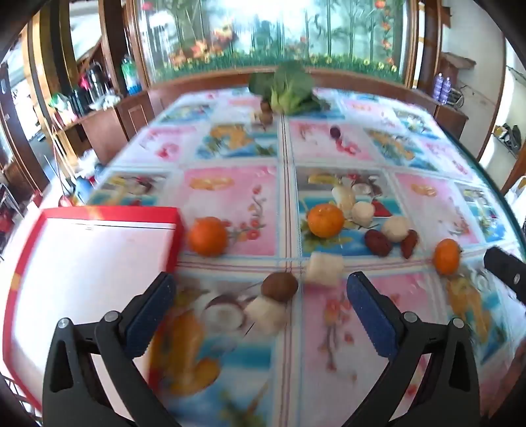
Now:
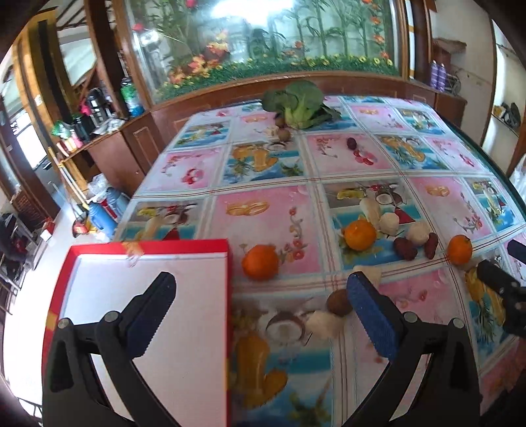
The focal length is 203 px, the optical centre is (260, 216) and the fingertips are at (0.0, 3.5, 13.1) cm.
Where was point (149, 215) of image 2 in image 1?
[118, 185]
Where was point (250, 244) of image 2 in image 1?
[202, 217]
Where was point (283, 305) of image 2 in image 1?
[227, 287]
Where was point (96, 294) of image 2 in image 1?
[55, 257]
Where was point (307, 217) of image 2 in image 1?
[271, 197]
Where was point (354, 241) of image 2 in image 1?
[318, 226]
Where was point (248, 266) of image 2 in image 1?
[194, 239]
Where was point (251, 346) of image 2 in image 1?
[186, 327]
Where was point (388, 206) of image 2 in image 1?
[364, 197]
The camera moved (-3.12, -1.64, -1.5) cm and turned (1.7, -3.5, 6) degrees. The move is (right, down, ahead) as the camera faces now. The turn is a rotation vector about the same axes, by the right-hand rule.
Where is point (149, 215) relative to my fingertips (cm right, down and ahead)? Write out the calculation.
Same point in image 1: (118, 185)
Lens distortion: too large to triangulate
Estimated depth ≈ 27.0 cm
Right of the camera ≈ -16.6 cm
Down from the camera ≈ -0.1 cm
Offset = (right, down, depth) − fingertips = (-16.6, -0.1, 27.0) − (0.0, 3.5, 13.1) = (-16.6, -3.6, 13.9) cm
Between the fingers? no
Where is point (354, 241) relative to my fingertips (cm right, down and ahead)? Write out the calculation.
Same point in image 1: (318, 226)
Lens distortion: too large to triangulate
Estimated depth ≈ 17.7 cm
Right of the camera ≈ 9.0 cm
Down from the camera ≈ 2.4 cm
Offset = (right, down, depth) − fingertips = (9.0, 2.4, 17.7) − (0.0, 3.5, 13.1) = (9.0, -1.1, 4.6) cm
Between the fingers? no
